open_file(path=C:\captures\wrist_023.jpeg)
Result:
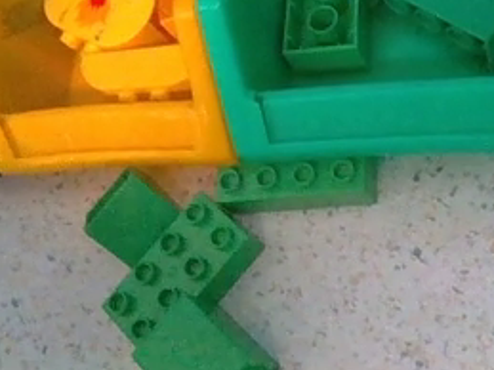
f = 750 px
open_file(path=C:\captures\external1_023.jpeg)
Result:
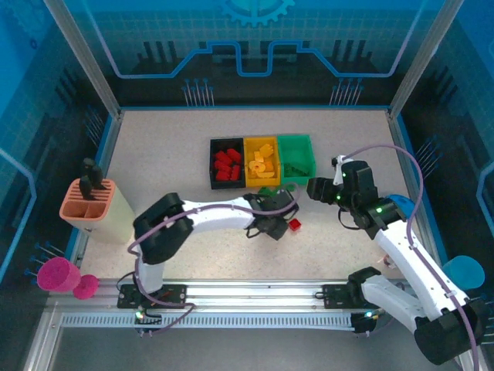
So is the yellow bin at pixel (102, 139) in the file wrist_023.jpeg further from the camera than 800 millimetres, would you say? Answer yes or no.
no
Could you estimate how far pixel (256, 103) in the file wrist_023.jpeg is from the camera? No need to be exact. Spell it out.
two hundred seventy-nine millimetres
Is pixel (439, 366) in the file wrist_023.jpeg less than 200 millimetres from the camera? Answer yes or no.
no
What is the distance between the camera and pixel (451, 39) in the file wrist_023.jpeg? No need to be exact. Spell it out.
two hundred ninety-three millimetres
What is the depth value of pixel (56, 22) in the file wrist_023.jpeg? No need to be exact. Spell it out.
three hundred fifty-three millimetres
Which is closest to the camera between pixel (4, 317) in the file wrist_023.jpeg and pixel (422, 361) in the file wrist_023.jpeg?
pixel (422, 361) in the file wrist_023.jpeg
